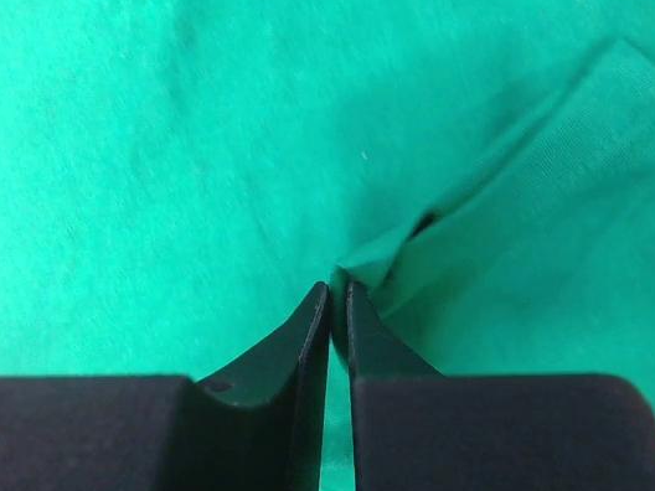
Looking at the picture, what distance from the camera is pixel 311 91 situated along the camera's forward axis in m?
0.15

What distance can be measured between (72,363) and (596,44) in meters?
0.25

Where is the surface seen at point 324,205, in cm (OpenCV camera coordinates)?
(-0.1, -1.3, 16.2)

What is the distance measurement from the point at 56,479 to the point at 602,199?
12.9cm

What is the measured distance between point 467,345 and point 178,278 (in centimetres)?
11.4

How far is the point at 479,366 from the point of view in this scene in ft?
0.50

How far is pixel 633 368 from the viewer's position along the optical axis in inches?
5.19

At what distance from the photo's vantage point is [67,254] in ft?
0.72

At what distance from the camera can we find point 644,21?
0.11 metres

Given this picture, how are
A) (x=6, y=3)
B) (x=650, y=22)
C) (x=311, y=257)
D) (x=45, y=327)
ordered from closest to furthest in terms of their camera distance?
(x=650, y=22) → (x=311, y=257) → (x=6, y=3) → (x=45, y=327)

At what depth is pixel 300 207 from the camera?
0.17 meters

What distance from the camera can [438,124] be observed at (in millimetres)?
140

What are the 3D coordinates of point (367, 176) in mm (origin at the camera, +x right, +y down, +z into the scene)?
(13, -22, 153)

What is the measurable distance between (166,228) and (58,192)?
0.06m

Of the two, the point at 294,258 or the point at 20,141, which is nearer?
the point at 294,258

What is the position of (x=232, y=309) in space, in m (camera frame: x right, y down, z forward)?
(-0.036, 0.024, 0.191)

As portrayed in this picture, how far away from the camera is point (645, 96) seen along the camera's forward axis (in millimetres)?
110

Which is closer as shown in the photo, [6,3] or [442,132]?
[442,132]

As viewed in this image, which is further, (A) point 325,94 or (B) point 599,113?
(A) point 325,94

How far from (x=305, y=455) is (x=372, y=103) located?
0.10 metres

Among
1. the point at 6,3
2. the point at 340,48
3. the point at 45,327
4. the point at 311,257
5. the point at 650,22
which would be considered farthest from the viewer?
the point at 45,327

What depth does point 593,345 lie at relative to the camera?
0.13m

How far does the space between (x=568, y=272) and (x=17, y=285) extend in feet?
0.79
